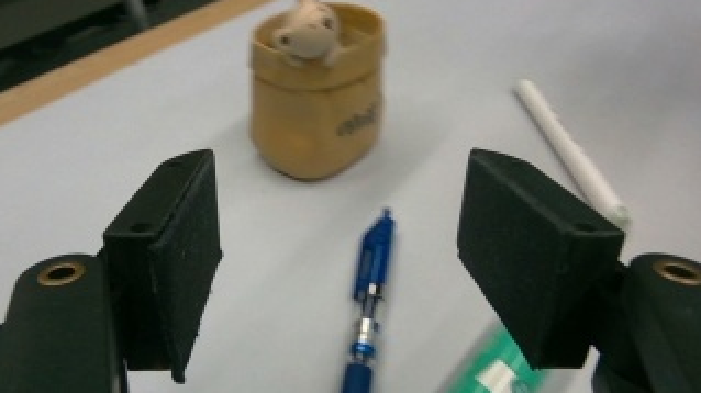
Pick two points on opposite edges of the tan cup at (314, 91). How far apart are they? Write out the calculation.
True span: about 7.3 cm
Opposite edges: (253, 91), (381, 91)
Span in pixels = 381 - 253 = 128 px
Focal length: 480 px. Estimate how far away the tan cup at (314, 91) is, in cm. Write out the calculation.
Distance = focal length * true span / span in pixels = 480 * 7.3 / 128 = 27.4 cm
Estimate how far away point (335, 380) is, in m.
0.197
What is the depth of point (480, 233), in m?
0.091
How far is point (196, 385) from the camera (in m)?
0.198
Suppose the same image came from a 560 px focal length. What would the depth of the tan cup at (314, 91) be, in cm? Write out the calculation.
Distance = focal length * true span / span in pixels = 560 * 7.3 / 128 = 31.9 cm
